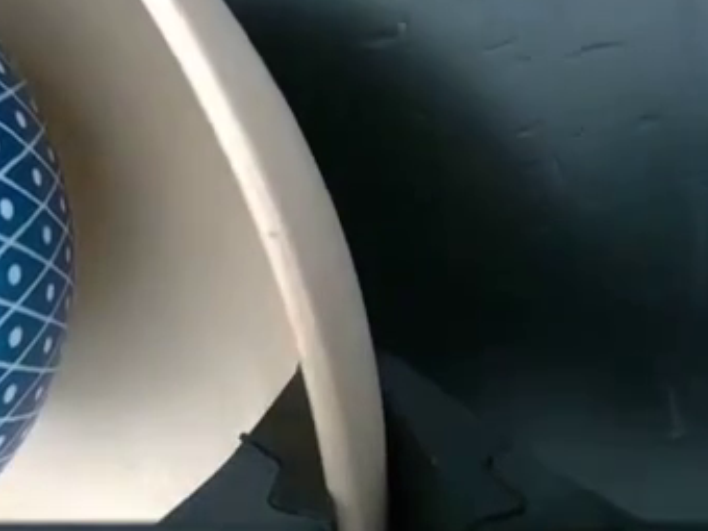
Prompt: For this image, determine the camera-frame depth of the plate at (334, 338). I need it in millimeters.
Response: 75mm, roughly.

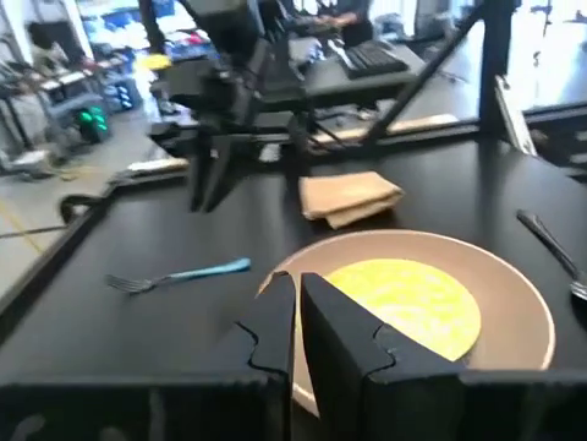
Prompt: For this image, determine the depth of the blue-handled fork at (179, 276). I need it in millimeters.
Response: 474mm, roughly.

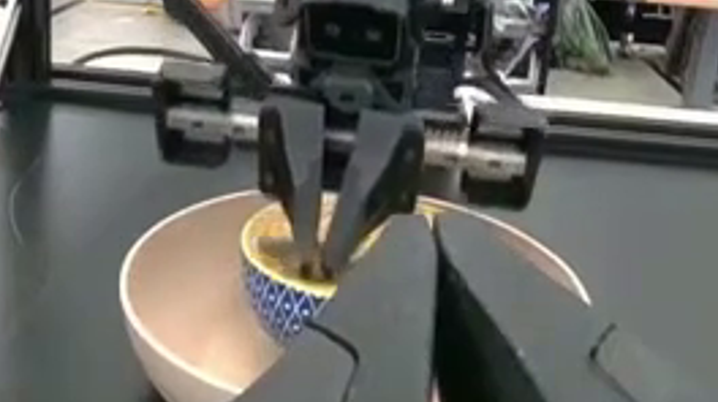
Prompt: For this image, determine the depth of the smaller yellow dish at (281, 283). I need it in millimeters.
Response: 381mm, roughly.

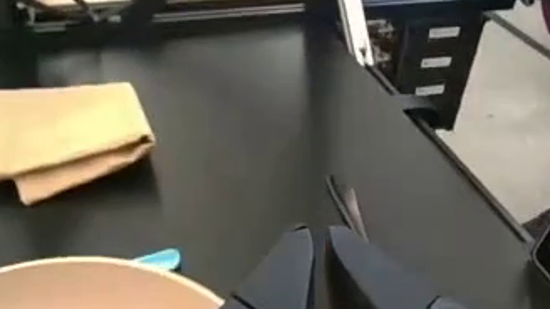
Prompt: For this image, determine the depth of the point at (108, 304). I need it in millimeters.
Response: 281mm, roughly.

